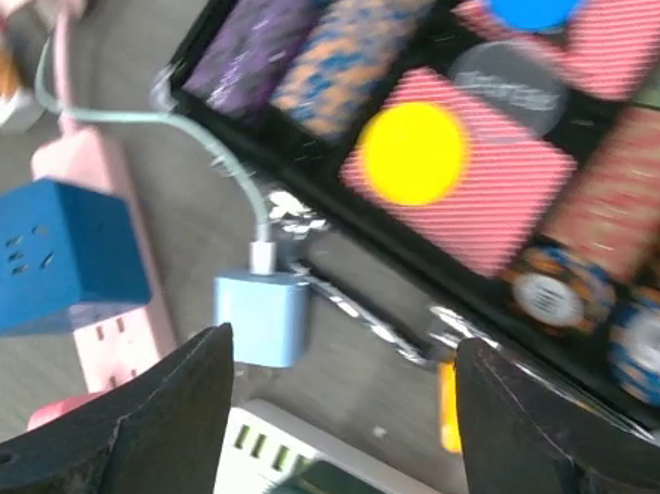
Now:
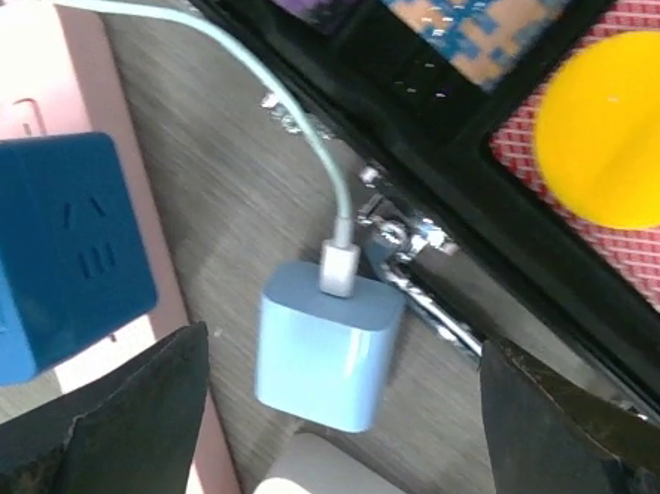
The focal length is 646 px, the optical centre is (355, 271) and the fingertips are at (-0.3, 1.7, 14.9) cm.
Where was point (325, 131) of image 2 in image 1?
[246, 172]
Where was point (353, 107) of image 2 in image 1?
[263, 158]
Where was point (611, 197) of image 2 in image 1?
[407, 189]
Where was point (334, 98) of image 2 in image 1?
[252, 153]
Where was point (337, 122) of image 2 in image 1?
[253, 167]
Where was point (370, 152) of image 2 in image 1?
[271, 178]
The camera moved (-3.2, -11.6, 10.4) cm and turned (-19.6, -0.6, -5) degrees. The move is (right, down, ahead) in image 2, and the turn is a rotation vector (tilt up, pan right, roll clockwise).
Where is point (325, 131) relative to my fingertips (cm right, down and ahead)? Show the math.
Same point in image 1: (246, 172)
Lens distortion: small
Corrected for the turn = (246, 172) rotated by (19.6, 0.6, 5) degrees = (260, -87)
Disparity in y = -87 - 131 = -218 px
Pixels from centre = -87 - 271 = -358 px
Depth = (focal length × move down - pixels from centre × move ahead) / disparity = (646 × (-11.6) - (-358) × 10.4) / (-218) = (-7493.6 - (-3723.2)) / (-218) = -3770.4 / (-218) = 17.3 cm
Right of the camera = (x - centre x) × depth / focal length = (325 - 355) × 17.3 / 646 = -0.8 cm
Down from the camera = (y - centre y) × depth / focal length = (131 - 271) × 17.3 / 646 = -3.7 cm
From the fingertips = (right, down, depth) - fingertips = (-0.8, -3.7, 17.3) - (-0.3, 1.7, 14.9) = (-0.5, -5.4, 2.4) cm
If I closed now, would that point be between the fingertips? no
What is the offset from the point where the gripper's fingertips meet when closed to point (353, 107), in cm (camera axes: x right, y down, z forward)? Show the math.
Same point in image 1: (263, 158)
Lens distortion: small
Corrected for the turn = (263, 158) rotated by (19.6, 0.6, 5) degrees = (280, -103)
Disparity in y = -103 - 107 = -210 px
Pixels from centre = -103 - 271 = -374 px
Depth = (focal length × move down - pixels from centre × move ahead) / disparity = (646 × (-11.6) - (-374) × 10.4) / (-210) = (-7493.6 - (-3889.6)) / (-210) = -3604 / (-210) = 17.2 cm
Right of the camera = (x - centre x) × depth / focal length = (353 - 355) × 17.2 / 646 = -0.1 cm
Down from the camera = (y - centre y) × depth / focal length = (107 - 271) × 17.2 / 646 = -4.4 cm
From the fingertips = (right, down, depth) - fingertips = (-0.1, -4.4, 17.2) - (-0.3, 1.7, 14.9) = (0.2, -6.1, 2.3) cm
If I closed now, would that point be between the fingertips? no
